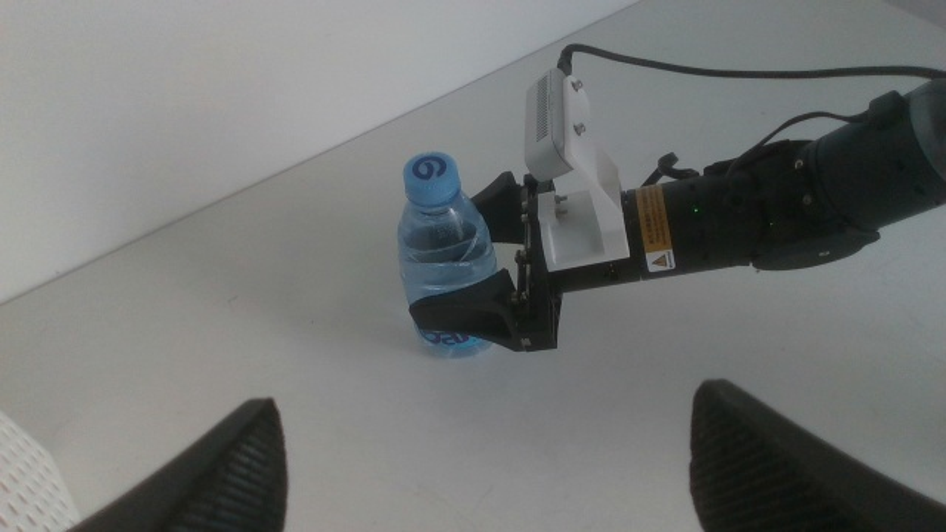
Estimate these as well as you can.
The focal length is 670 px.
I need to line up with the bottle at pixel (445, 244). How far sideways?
0.8 inches to the left.
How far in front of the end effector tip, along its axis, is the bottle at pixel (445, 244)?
About 10.6 inches.
